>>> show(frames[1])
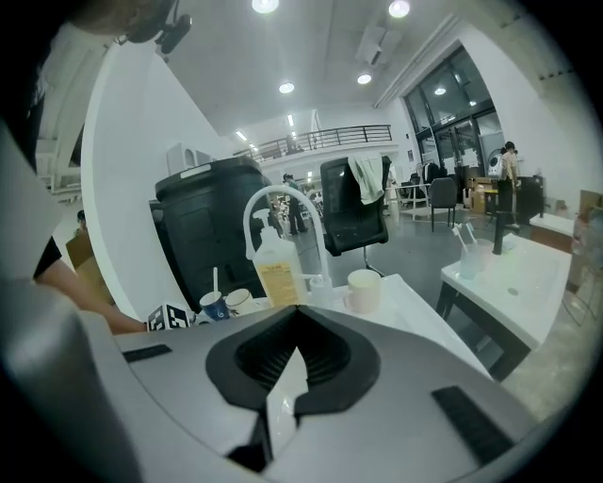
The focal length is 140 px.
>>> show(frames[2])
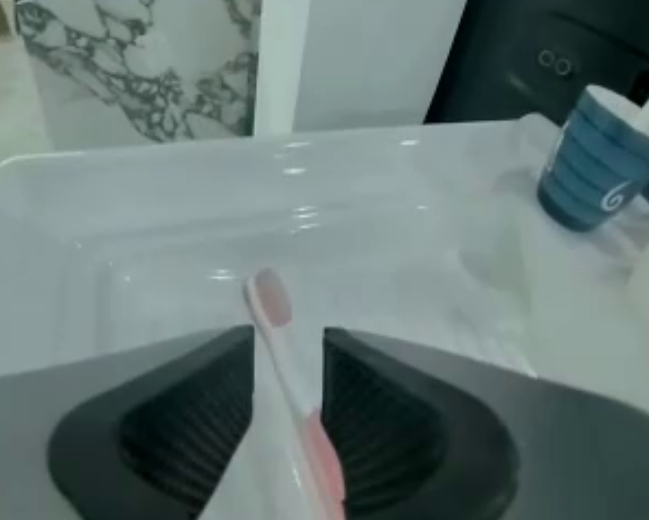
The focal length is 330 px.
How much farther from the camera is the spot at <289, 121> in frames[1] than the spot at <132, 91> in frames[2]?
427.7 centimeters

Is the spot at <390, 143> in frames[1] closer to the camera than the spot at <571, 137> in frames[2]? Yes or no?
No

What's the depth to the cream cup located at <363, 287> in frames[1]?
31.2 centimeters

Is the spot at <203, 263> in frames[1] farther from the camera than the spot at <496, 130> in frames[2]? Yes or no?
Yes

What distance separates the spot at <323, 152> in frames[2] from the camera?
21.8 centimeters

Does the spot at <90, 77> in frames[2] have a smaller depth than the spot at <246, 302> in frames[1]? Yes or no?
No

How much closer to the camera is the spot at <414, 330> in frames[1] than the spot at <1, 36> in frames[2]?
140.1 centimeters

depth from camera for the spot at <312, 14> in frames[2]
30.6 centimeters

